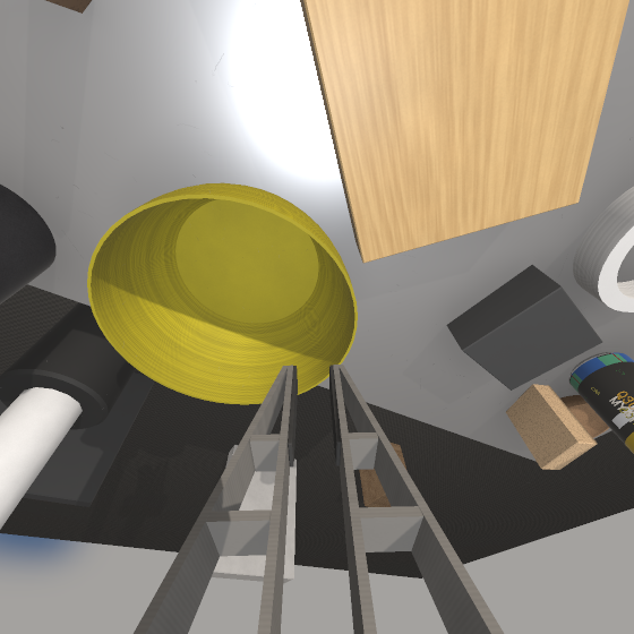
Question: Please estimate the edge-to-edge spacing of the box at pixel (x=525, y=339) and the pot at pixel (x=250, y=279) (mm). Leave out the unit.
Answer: 105

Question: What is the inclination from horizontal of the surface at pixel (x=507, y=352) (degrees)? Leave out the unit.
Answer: 0

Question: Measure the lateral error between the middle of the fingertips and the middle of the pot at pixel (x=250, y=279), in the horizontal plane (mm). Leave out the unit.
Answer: 50

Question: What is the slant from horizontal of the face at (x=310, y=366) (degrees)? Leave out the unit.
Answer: 84

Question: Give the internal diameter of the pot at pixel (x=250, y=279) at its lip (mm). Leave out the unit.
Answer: 134

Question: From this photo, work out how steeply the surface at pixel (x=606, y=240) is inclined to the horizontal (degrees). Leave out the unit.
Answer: 90

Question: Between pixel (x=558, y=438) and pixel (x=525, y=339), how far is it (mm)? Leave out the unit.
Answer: 129

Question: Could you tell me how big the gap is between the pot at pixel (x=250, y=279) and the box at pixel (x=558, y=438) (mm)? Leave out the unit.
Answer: 241

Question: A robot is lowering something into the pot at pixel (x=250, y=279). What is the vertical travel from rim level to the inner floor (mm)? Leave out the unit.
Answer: 66

